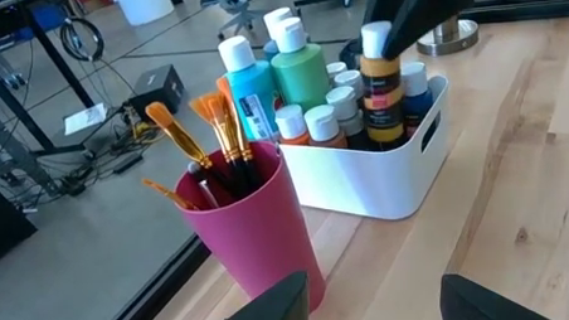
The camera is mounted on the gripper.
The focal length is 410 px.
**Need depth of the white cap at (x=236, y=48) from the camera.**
Looks like 341 mm.

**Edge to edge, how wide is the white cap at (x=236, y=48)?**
The white cap at (x=236, y=48): about 27 mm.

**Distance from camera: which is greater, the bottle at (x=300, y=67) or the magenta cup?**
Farther: the bottle

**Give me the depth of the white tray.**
The white tray sits about 336 mm away.

